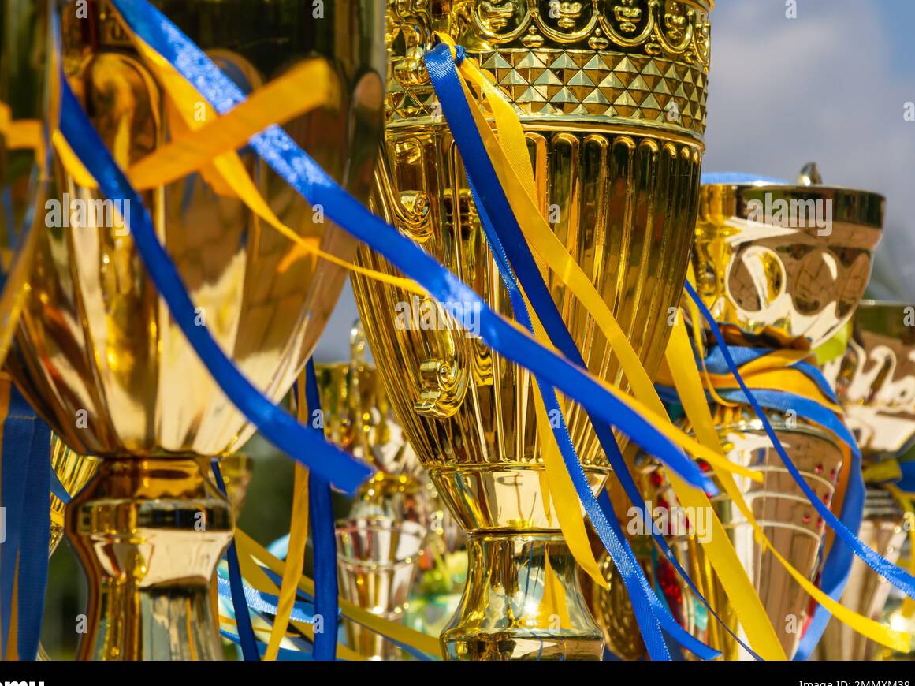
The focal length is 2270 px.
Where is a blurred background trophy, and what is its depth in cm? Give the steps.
Location: (781, 311)
Edges: (748, 656), (805, 168)
Apparent size = sqrt((805 - 748)^2 + (656 - 168)^2) = 491 px
Real size: about 26.9 cm
Depth = focal length * real size / apparent size = 2270 * 26.9 / 491 = 124.4 cm
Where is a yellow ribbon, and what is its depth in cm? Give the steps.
Location: (619, 343)
Edges: (450, 41), (768, 656)
Apparent size = sqrt((768 - 450)^2 + (656 - 41)^2) = 692 px
Real size: about 27.5 cm
Depth = focal length * real size / apparent size = 2270 * 27.5 / 692 = 90.2 cm
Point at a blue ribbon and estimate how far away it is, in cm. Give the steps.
Location: (557, 332)
Edges: (434, 50), (665, 655)
Apparent size = sqrt((665 - 434)^2 + (655 - 50)^2) = 648 px
Real size: about 25.6 cm
Depth = focal length * real size / apparent size = 2270 * 25.6 / 648 = 89.7 cm
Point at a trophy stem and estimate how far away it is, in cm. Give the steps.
Location: (150, 560)
Edges: (147, 459), (151, 658)
Apparent size = sqrt((151 - 147)^2 + (658 - 459)^2) = 199 px
Real size: about 6.7 cm
Depth = focal length * real size / apparent size = 2270 * 6.7 / 199 = 76.4 cm
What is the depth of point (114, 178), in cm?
73.3
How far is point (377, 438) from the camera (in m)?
1.534
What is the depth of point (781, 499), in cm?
121.1
